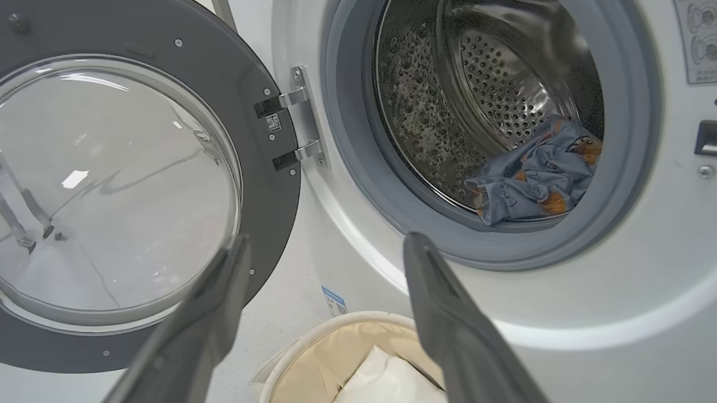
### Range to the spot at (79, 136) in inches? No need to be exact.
15 in

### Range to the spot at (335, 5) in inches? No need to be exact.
16 in

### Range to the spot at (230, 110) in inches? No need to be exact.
18 in

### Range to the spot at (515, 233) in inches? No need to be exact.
18 in

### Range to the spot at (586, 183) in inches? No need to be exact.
19 in

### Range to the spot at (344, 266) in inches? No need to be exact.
25 in

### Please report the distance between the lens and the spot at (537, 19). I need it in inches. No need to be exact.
23 in

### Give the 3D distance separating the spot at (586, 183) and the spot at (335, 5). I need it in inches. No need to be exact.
14 in

